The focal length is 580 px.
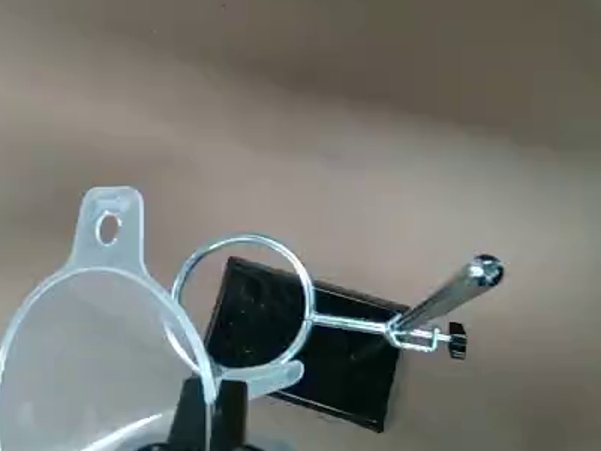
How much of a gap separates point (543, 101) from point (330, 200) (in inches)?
11.15

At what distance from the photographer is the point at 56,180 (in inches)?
27.13

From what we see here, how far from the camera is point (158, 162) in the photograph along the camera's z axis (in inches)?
27.37

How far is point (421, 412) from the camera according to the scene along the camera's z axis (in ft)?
2.045

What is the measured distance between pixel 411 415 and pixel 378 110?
35.3cm

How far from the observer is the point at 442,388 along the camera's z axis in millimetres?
630

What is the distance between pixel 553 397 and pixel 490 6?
0.473 m

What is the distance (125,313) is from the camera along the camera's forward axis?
0.655 feet

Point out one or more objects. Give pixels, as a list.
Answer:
- glass funnel (99, 366)
- ring (309, 306)

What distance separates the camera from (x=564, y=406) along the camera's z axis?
628 mm

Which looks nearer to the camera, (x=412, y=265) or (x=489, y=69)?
(x=412, y=265)

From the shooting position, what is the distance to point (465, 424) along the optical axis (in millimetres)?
621

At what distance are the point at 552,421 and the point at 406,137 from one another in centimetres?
34.6

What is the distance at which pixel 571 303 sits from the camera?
0.656 metres

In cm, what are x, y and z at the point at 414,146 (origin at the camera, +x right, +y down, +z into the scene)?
(13.3, -9.4, 70.2)

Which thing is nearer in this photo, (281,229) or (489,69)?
(281,229)

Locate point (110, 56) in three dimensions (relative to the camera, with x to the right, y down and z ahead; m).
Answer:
(-0.247, -0.220, 0.734)

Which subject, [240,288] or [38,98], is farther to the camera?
[38,98]
